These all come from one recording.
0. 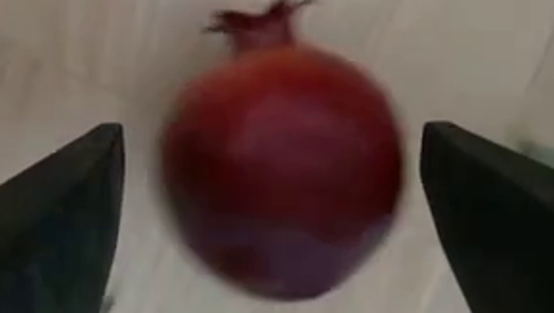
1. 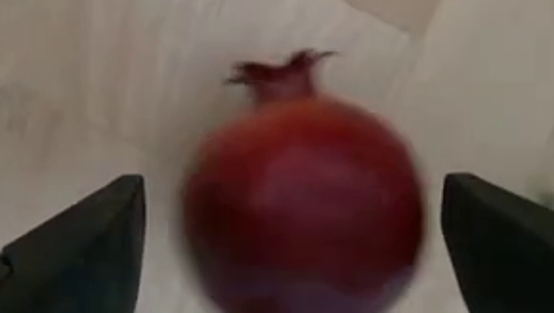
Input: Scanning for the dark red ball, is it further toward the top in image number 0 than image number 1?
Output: yes
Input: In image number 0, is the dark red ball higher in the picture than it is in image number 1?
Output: yes
